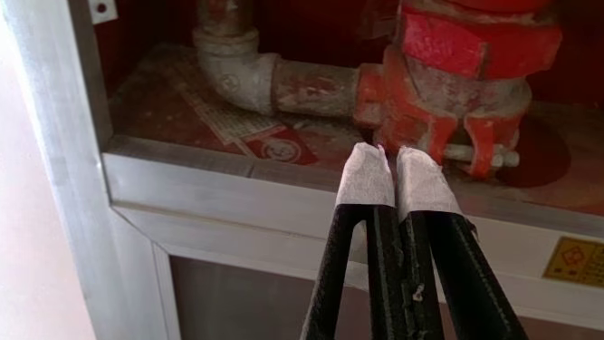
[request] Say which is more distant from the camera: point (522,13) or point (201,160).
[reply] Point (201,160)
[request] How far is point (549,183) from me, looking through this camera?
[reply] 0.353 m
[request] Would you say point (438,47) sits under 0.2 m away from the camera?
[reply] No
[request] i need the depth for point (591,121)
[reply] 0.421 m
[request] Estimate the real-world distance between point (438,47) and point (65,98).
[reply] 0.206 m
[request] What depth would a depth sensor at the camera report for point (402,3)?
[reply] 0.333 m
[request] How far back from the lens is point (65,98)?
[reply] 0.331 m
